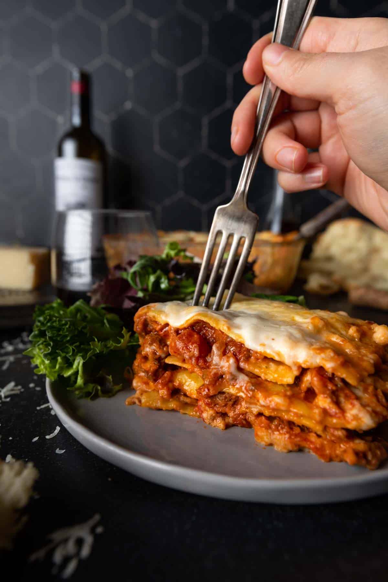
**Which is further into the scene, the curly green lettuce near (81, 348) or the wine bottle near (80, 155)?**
the wine bottle

